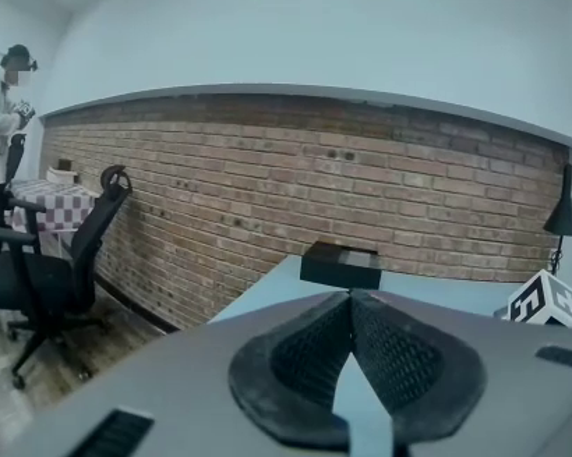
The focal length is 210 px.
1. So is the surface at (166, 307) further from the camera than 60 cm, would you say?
Yes.
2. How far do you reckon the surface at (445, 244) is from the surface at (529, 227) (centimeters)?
41.7 cm.
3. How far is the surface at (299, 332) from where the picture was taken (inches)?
2.9 in.
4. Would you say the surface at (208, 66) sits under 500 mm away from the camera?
No.
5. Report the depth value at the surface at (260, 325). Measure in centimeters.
7.8 cm.
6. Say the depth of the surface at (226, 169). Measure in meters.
0.983 m.
